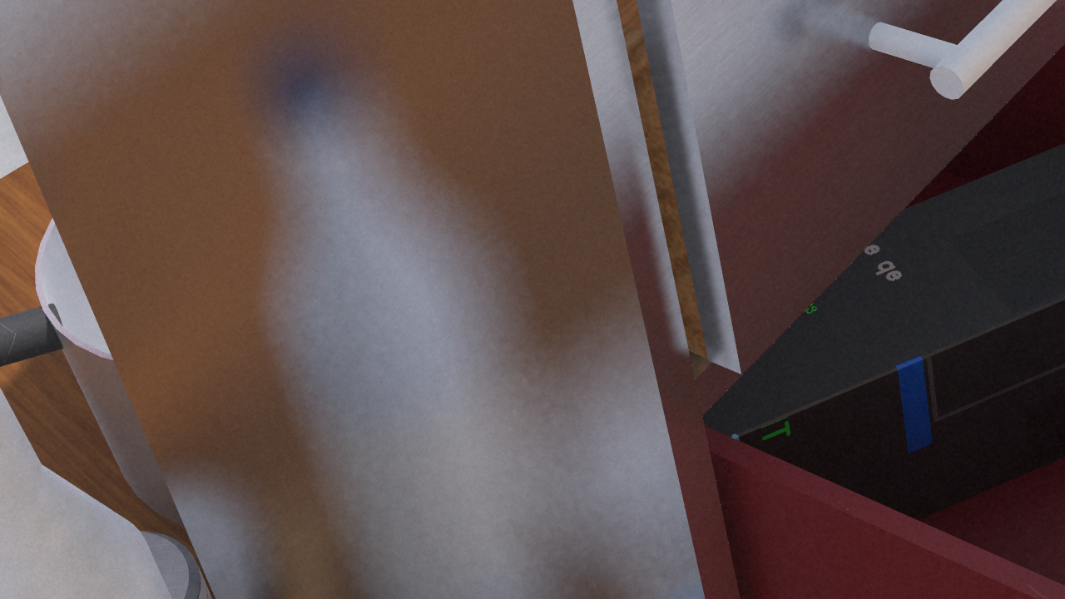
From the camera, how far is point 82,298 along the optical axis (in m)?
1.17

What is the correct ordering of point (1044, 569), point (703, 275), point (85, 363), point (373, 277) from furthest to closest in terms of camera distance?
point (85, 363)
point (1044, 569)
point (373, 277)
point (703, 275)

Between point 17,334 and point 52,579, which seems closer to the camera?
point 52,579

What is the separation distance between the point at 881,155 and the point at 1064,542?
0.18 metres

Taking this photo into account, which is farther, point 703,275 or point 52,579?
point 52,579

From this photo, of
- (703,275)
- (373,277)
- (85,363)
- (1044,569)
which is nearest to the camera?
(703,275)

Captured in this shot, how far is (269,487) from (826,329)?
9.24 inches

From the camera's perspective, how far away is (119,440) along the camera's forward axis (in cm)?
111.4

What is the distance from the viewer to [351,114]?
681 millimetres

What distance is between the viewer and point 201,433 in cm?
90.8

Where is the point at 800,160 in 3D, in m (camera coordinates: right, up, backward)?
(0.075, 0.039, -0.658)

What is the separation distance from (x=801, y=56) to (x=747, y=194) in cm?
4.0

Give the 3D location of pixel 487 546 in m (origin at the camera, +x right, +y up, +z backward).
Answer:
(-0.015, -0.084, -0.800)

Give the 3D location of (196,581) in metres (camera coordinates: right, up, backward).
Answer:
(-0.152, -0.127, -1.058)

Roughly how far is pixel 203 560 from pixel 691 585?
0.33 m

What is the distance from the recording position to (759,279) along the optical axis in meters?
0.66

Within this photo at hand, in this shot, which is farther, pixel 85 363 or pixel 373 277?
pixel 85 363

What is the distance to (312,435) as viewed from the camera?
2.756 ft

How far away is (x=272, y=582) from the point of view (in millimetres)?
957

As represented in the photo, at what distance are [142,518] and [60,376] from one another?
129 mm

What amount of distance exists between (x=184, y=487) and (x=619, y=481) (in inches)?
11.77

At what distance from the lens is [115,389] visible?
1.07 m

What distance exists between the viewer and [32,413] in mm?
1218
